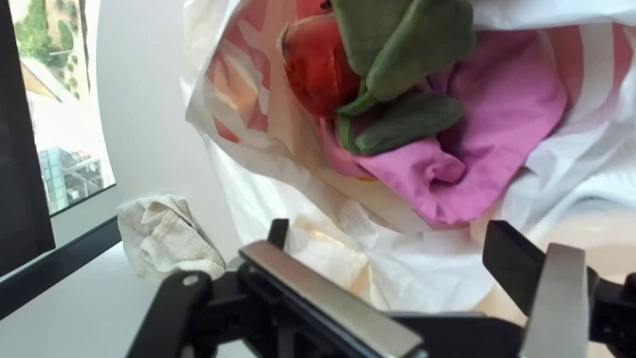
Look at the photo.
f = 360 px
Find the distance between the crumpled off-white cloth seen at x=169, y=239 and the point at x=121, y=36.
Roughly 12.3 in.
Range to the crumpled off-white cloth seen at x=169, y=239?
Roughly 23.7 in.
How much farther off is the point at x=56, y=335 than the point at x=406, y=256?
Roughly 33.2 in.
